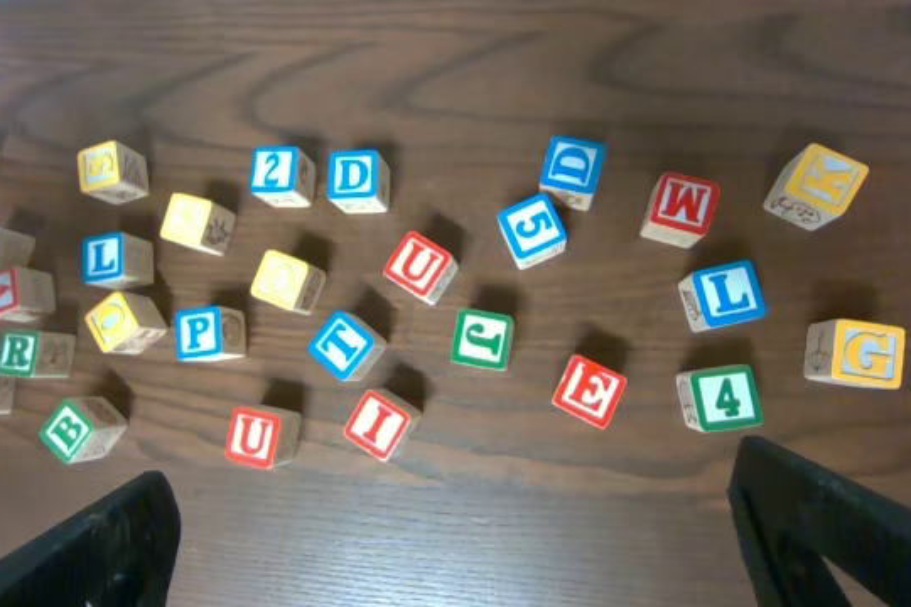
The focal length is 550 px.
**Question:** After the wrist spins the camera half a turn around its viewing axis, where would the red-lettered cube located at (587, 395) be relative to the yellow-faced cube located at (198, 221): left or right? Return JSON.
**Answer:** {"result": "left"}

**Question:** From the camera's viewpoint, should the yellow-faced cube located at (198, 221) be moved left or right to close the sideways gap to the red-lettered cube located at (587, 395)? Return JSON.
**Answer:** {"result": "right"}

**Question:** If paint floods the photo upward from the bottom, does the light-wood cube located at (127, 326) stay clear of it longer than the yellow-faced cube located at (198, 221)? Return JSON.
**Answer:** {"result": "no"}

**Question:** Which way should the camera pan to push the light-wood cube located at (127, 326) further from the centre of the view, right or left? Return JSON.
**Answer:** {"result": "right"}

